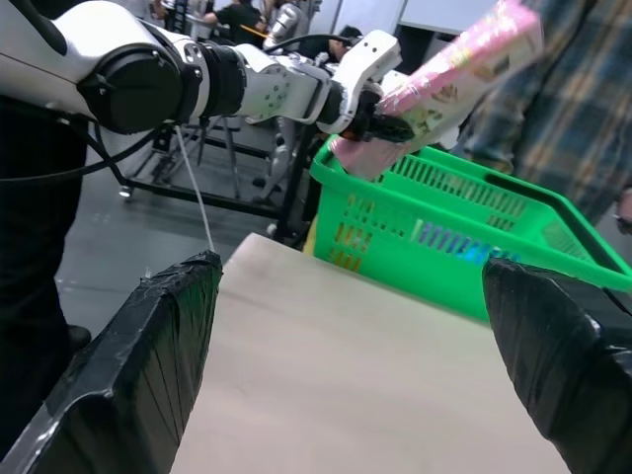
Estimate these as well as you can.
Operator: I want to know how far the spot at pixel (209, 253) is from the camera. In cm, please. Reply in plain English.
Robot: Depth: 10.1 centimeters.
Operator: Find the distance between the spot at pixel (40, 73) and the camera. In cm, please. Reply in plain English.
Robot: About 23.3 centimeters.
Operator: I'd like to know the distance between the spot at pixel (40, 73) and the spot at pixel (276, 108). In cm, please. Reply in plain English.
Robot: It's about 20.8 centimeters.
Operator: camera to the spot at pixel (370, 133) distance pls
In cm, please. Reply in plain English.
Robot: I'd say 45.6 centimeters.
Operator: Estimate, in the real 3D scene, the distance from the spot at pixel (370, 133) to the spot at pixel (451, 189). In cm, please. Reply in plain English.
Robot: I'd say 32.2 centimeters.
Operator: Straight-line distance, the spot at pixel (553, 103) to the spot at pixel (209, 253)? In cm, please. Reply in plain English.
Robot: About 89.7 centimeters apart.
Operator: What's the distance to the spot at pixel (553, 103) from the camera position? In cm, please. Reply in plain English.
Robot: The spot at pixel (553, 103) sits about 78.2 centimeters away.
Operator: Which of these two is further from the camera: the spot at pixel (276, 108), the spot at pixel (451, 189)? Reply in plain English.
Robot: The spot at pixel (451, 189) is more distant.
